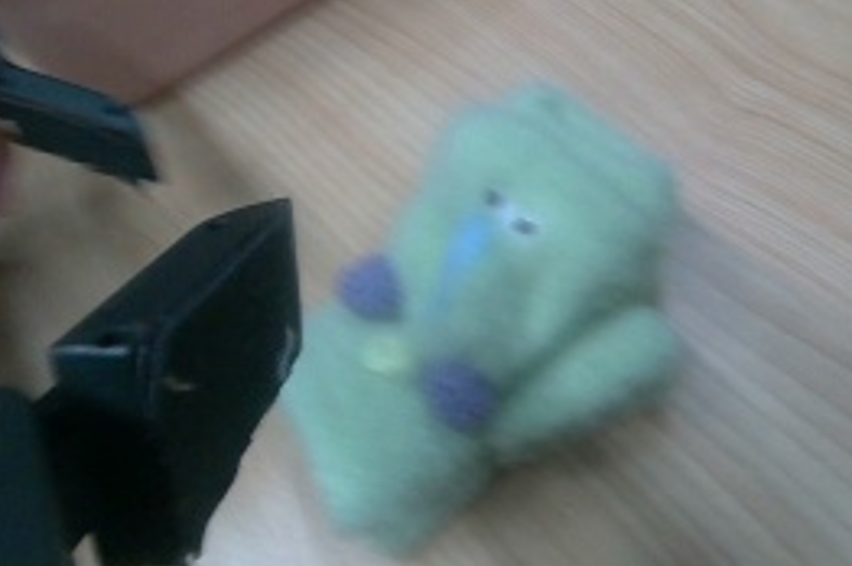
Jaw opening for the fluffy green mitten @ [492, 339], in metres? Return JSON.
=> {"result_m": 0.069}
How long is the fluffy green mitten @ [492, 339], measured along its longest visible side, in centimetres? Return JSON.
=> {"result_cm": 11.4}
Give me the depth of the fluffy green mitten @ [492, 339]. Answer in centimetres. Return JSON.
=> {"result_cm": 16.3}
